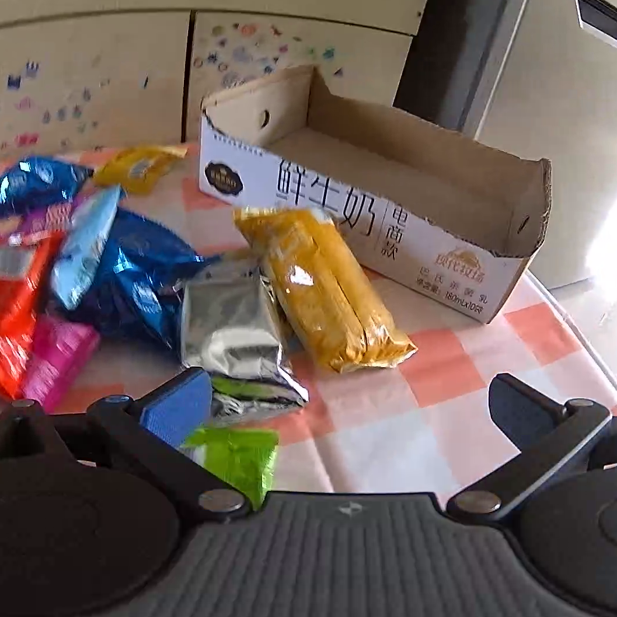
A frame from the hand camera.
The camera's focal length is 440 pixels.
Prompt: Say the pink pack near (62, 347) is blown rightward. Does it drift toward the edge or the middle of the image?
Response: the middle

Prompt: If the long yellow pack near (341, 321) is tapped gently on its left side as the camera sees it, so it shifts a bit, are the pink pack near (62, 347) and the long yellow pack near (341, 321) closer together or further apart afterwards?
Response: further apart

